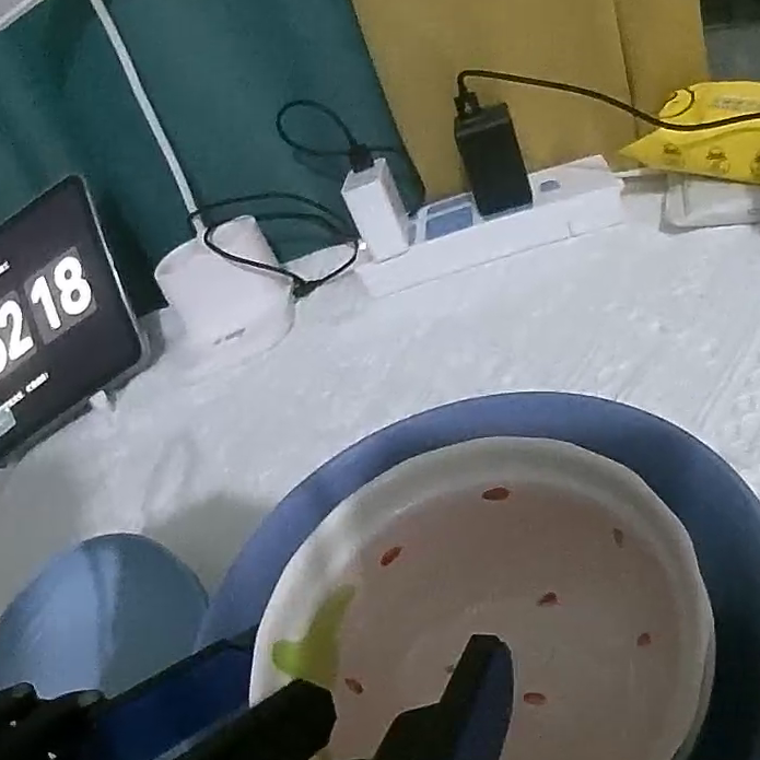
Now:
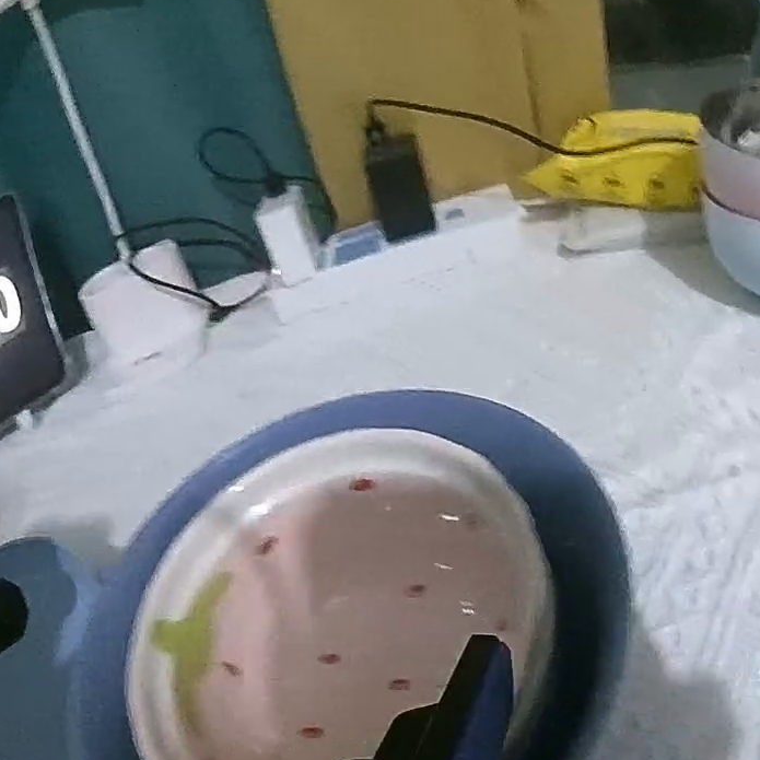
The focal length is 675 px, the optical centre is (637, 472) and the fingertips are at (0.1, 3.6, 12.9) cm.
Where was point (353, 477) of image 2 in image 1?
[486, 486]
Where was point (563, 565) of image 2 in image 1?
[713, 578]
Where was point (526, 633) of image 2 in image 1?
[687, 653]
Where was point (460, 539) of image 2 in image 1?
[602, 550]
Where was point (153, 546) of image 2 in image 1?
[268, 555]
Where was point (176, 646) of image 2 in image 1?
[298, 663]
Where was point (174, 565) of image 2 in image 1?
[295, 578]
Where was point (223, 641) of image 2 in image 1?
[346, 656]
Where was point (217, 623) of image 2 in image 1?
[340, 638]
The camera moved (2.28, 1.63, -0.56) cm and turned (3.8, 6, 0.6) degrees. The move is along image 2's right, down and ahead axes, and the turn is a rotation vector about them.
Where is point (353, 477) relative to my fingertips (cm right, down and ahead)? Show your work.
In image 1: (486, 486)
Lens distortion: significant, but it mostly cancels in the depth
Corrected for the turn = (486, 486) rotated by (-3.8, -6, -0.6) degrees = (409, 534)
Shift in y = 534 - 477 = 57 px
Pixels from centre = 534 - 472 = 62 px
Depth = (focal length * move down - pixels from centre * move ahead) / shift = (675 * 1.63 - 62 * (-0.56)) / 57 = (1100.25 - (-34.72)) / 57 = 1134.97 / 57 = 19.9 cm
Right of the camera ≈ -8.9 cm
Down from the camera ≈ 0.1 cm
From the fingertips = (right, down, depth) - fingertips = (-8.9, 0.1, 19.9) - (0.1, 3.6, 12.9) = (-9.0, -3.5, 7.0) cm
Would the fingertips close on that exact spot? no
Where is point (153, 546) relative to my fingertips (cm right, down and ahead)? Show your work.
In image 1: (268, 555)
Lens distortion: significant, but it mostly cancels in the depth
Corrected for the turn = (268, 555) rotated by (-3.8, -6, -0.6) degrees = (167, 613)
Shift in y = 613 - 546 = 67 px
Pixels from centre = 613 - 472 = 141 px
Depth = (focal length * move down - pixels from centre * move ahead) / shift = (675 * 1.63 - 141 * (-0.56)) / 67 = (1100.25 - (-78.96)) / 67 = 1179.21 / 67 = 17.6 cm
Right of the camera ≈ -15.6 cm
Down from the camera ≈ 2.4 cm
From the fingertips = (right, down, depth) - fingertips = (-15.6, 2.4, 17.6) - (0.1, 3.6, 12.9) = (-15.7, -1.2, 4.7) cm
Would the fingertips close on that exact spot? no
